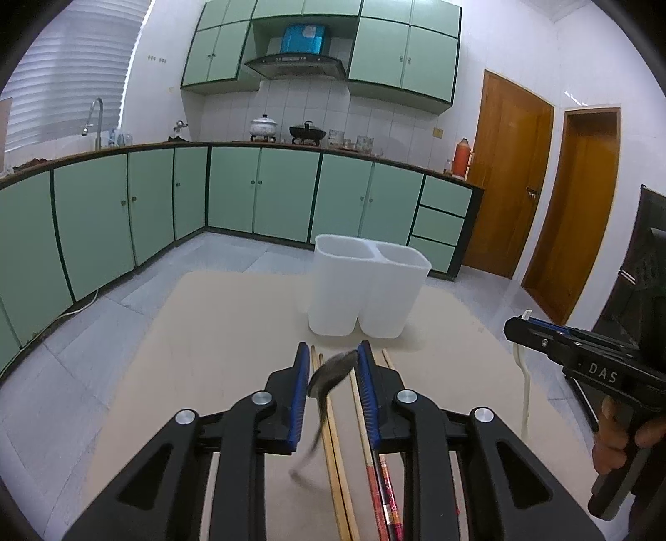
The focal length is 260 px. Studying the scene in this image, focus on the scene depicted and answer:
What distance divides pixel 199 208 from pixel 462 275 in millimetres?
2326

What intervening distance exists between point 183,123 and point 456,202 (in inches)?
94.21

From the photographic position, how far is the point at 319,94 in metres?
1.835

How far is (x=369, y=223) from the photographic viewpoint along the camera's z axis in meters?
1.798

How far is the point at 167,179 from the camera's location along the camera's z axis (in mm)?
1332

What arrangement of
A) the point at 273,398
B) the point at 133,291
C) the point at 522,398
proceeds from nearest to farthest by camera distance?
the point at 273,398
the point at 522,398
the point at 133,291

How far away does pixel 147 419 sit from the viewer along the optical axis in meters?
0.173

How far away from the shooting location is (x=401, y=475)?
6.99 inches

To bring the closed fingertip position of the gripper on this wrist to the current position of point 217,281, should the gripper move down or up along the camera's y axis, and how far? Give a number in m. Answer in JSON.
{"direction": "up", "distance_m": 0.039}

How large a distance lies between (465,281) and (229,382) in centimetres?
214.3

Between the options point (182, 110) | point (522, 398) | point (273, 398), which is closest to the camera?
point (273, 398)

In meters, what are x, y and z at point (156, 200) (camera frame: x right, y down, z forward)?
(-1.124, -0.528, 1.285)

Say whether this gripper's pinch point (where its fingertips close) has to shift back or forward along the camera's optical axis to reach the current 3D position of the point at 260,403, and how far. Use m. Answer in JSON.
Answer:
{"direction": "back", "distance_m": 0.056}

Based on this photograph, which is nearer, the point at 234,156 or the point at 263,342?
the point at 263,342

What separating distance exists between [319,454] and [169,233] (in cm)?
182.2

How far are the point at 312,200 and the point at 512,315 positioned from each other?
1.739 metres

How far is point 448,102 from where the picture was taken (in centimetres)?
136.4

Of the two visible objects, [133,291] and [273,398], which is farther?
[133,291]

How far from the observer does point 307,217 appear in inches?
73.08

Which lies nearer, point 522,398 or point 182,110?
point 522,398

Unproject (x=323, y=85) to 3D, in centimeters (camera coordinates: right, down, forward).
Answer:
(-8.3, -177.7, 178.8)

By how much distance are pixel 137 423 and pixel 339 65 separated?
7.102ft

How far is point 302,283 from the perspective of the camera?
0.453 m

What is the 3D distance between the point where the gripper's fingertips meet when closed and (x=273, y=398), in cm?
5.7

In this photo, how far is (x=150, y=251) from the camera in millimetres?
1339

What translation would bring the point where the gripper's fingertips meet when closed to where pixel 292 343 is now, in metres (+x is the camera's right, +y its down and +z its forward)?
(-0.051, 0.041, 0.188)

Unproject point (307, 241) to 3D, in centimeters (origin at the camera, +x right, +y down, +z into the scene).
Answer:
(-19.3, -31.9, 194.5)
